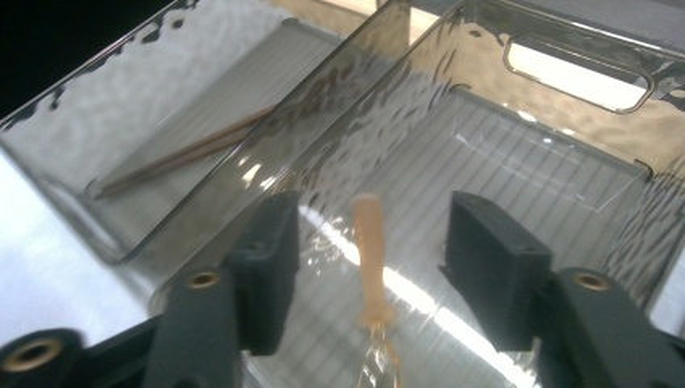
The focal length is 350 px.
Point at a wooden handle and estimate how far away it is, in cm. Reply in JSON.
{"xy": [378, 314], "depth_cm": 20.7}
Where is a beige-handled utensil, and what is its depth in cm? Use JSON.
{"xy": [367, 212], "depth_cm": 24.0}
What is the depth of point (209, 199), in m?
0.186
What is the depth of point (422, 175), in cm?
25.0
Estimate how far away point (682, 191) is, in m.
0.164
